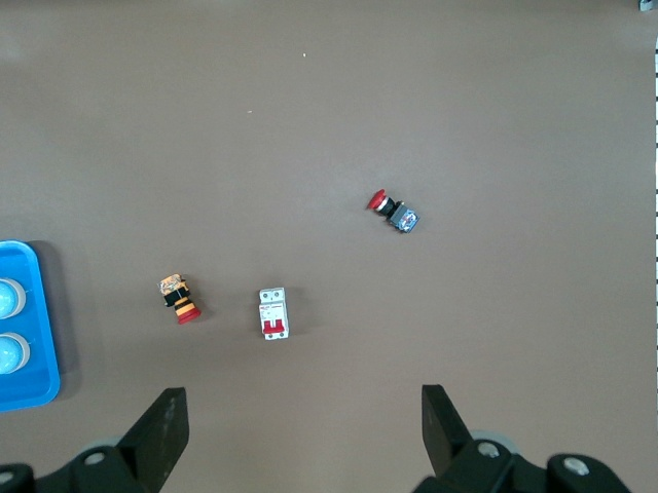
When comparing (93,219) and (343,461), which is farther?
(343,461)

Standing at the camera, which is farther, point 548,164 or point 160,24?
point 548,164

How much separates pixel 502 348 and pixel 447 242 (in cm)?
21.0

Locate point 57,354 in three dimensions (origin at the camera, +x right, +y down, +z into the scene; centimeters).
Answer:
(-45.0, 17.5, 64.6)

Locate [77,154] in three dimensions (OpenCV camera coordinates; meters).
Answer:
(-0.406, -0.150, 0.631)

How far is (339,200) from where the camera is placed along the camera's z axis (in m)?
0.657

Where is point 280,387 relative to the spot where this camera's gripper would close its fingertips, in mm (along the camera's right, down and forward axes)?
(-76, 176, 506)

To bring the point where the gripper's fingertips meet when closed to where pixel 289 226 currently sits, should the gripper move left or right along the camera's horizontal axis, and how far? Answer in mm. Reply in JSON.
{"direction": "left", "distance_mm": 58}

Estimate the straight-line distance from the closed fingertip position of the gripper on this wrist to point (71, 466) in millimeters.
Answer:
84

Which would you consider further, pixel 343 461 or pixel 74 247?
pixel 343 461

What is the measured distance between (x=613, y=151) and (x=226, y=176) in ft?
2.155

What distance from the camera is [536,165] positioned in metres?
0.671

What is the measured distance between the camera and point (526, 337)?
2.256 feet

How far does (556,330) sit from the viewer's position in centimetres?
69.0

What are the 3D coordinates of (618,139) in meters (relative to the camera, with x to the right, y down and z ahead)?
(0.493, -0.187, 0.676)

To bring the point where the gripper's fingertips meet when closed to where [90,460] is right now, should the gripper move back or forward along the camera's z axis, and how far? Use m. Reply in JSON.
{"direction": "back", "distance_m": 0.063}

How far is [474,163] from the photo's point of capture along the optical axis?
0.665m

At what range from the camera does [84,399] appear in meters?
0.653

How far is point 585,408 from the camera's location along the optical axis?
70.1 cm

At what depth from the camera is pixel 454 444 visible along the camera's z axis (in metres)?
0.113

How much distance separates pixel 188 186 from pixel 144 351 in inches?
11.14

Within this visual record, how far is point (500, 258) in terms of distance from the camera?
67.7cm

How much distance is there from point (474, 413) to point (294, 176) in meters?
0.513

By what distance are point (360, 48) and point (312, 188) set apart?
241mm

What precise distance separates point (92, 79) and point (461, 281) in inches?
26.97
